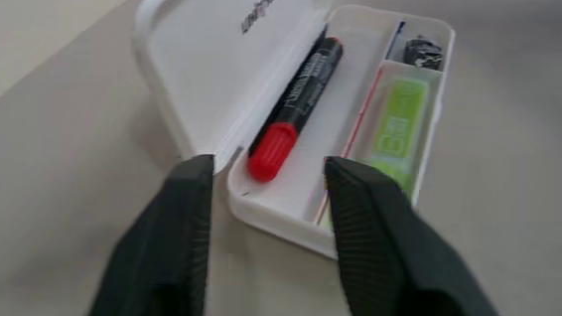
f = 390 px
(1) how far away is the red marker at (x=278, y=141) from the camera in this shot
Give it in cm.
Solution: Roughly 20.0 centimetres from the viewpoint.
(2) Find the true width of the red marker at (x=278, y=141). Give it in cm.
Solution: Roughly 1.7 centimetres.
